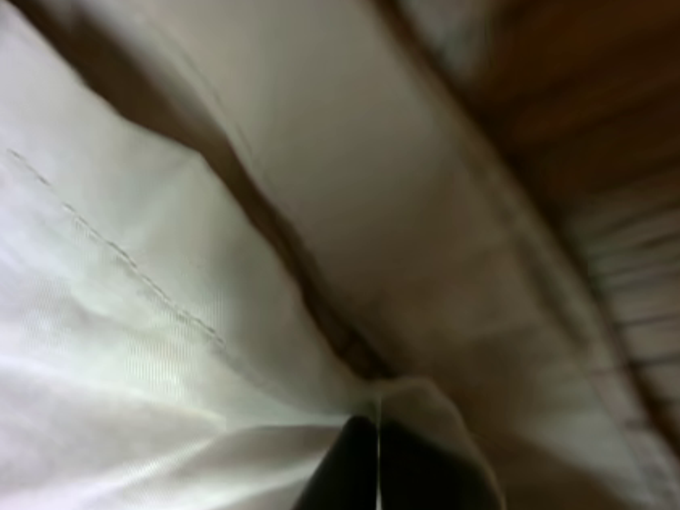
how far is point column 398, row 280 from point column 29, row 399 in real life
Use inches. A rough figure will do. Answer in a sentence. From point column 29, row 399 to point column 398, row 280 it is 4 inches.
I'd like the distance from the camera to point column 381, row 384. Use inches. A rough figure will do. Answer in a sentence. Looking through the camera, point column 381, row 384 is about 4 inches away.
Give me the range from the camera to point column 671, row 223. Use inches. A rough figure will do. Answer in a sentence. Point column 671, row 223 has a depth from the camera of 3 inches.
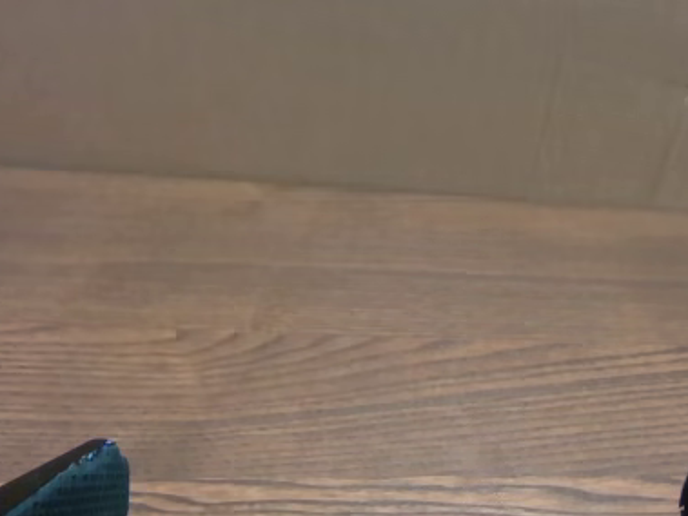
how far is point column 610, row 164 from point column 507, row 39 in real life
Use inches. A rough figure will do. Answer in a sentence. From point column 507, row 39 to point column 610, row 164 it is 7 inches.
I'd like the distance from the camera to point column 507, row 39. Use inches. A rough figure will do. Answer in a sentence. Looking through the camera, point column 507, row 39 is about 22 inches away.
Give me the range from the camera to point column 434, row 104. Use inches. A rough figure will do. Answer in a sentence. Point column 434, row 104 has a depth from the camera of 23 inches.
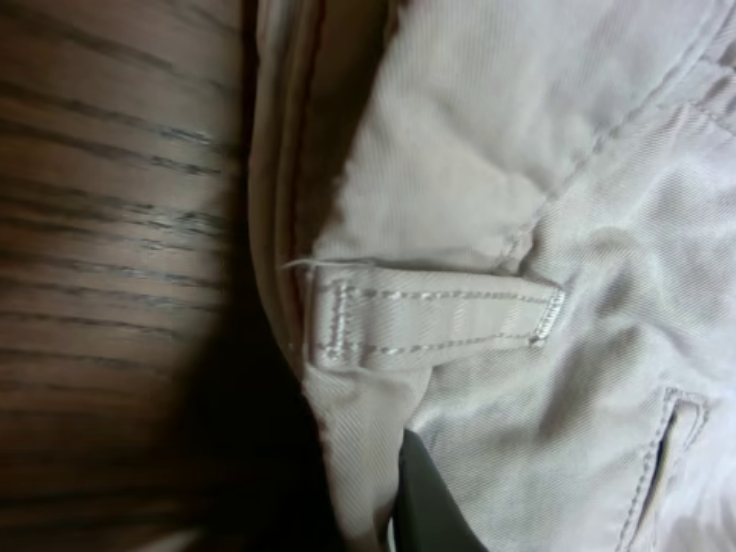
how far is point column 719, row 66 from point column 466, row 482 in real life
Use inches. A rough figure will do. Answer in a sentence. From point column 466, row 482 to point column 719, row 66 it is 5 inches.
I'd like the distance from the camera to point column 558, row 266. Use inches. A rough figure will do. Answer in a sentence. Looking through the camera, point column 558, row 266 is about 5 inches away.
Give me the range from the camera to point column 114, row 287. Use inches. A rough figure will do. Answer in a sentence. Point column 114, row 287 has a depth from the camera of 3 inches.
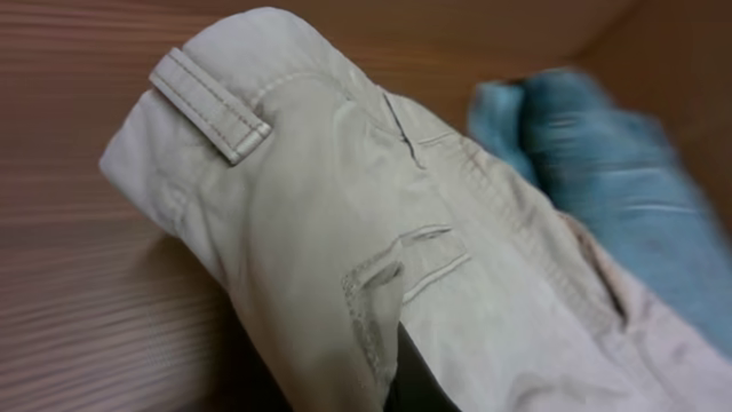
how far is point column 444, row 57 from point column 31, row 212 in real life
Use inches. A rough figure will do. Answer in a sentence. From point column 31, row 212 to point column 444, row 57 it is 14 inches.
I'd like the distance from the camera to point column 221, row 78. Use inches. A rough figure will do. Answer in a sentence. Looking through the camera, point column 221, row 78 is about 4 inches away.
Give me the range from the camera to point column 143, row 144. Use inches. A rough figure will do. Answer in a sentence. Point column 143, row 144 has a depth from the camera of 4 inches.
